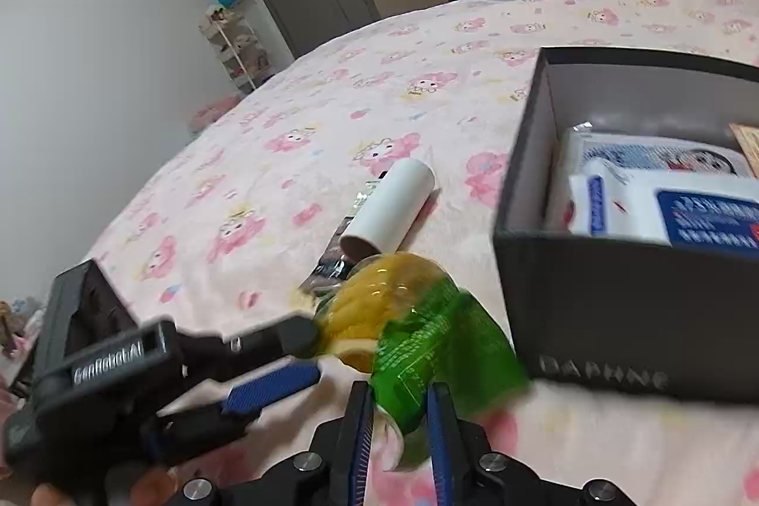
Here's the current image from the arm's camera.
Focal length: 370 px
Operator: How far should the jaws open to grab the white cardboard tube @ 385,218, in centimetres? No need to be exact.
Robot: Close to 4 centimetres.
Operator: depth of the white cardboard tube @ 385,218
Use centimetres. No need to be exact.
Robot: Roughly 27 centimetres.
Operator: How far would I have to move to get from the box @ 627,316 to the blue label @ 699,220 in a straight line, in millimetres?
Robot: The distance is about 73 millimetres.
